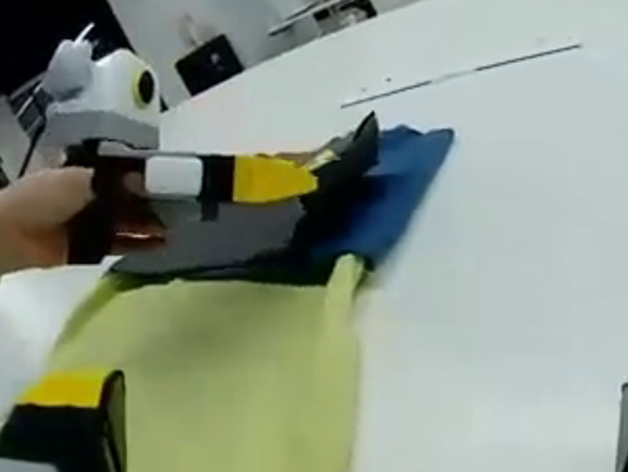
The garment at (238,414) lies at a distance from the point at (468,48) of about 47.5 centimeters.
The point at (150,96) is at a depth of 27.5 centimeters.
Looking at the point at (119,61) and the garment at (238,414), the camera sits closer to the garment at (238,414).
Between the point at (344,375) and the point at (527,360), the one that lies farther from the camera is the point at (344,375).
